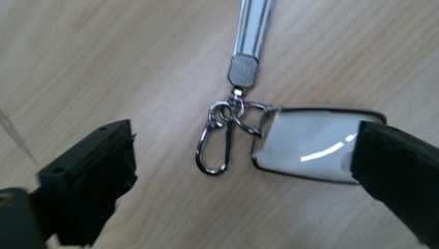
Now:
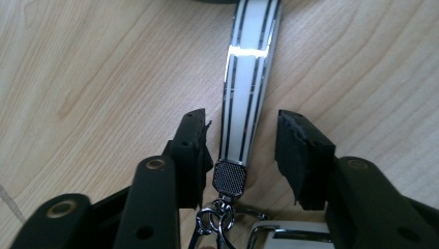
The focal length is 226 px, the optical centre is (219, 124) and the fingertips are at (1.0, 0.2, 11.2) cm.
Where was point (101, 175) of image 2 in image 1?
[114, 85]
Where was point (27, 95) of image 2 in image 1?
[39, 8]
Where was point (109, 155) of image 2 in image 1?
[125, 63]
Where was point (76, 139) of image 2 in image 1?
[90, 50]
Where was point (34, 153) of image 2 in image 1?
[40, 66]
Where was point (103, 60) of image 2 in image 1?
out of view
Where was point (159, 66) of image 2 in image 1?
out of view
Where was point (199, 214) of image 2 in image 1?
[213, 108]
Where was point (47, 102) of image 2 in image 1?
[61, 15]
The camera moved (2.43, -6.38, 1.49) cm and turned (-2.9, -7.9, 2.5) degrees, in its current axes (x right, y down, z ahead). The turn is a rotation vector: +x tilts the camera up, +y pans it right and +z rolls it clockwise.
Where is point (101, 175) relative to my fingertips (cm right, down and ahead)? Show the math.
In image 1: (114, 85)
Lens distortion: small
With the camera's turn undone = (114, 85) rotated by (2.9, 7.9, -2.5) degrees = (147, 79)
Shift in y = 79 - 175 = -96 px
Pixels from centre = 79 - 124 = -45 px
Depth = (focal length * move down - pixels from centre * move ahead) / shift = (226 * (-6.38) - (-45) * 1.49) / (-96) = (-1441.88 - (-67.05)) / (-96) = -1374.83 / (-96) = 14.3 cm
Right of the camera = (x - centre x) * depth / focal length = (101 - 219) * 14.3 / 226 = -7.5 cm
Down from the camera = (y - centre y) * depth / focal length = (175 - 124) * 14.3 / 226 = 3.2 cm
Offset = (right, down, depth) - fingertips = (-7.5, 3.2, 14.3) - (1.0, 0.2, 11.2) = (-8.5, 3.0, 3.1) cm
Is that point where the fingertips would close? no
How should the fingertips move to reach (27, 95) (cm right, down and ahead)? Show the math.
In image 1: (39, 8)
Lens distortion: small
With the camera's turn undone = (39, 8) rotated by (2.9, 7.9, -2.5) degrees = (77, 12)
Shift in y = 12 - 95 = -83 px
Pixels from centre = 12 - 124 = -112 px
Depth = (focal length * move down - pixels from centre * move ahead) / shift = (226 * (-6.38) - (-112) * 1.49) / (-83) = (-1441.88 - (-166.88)) / (-83) = -1275 / (-83) = 15.4 cm
Right of the camera ≈ -13.3 cm
Down from the camera ≈ -2.0 cm
Offset = (right, down, depth) - fingertips = (-13.3, -2.0, 15.4) - (1.0, 0.2, 11.2) = (-14.3, -2.2, 4.2) cm
Is that point where the fingertips would close? no
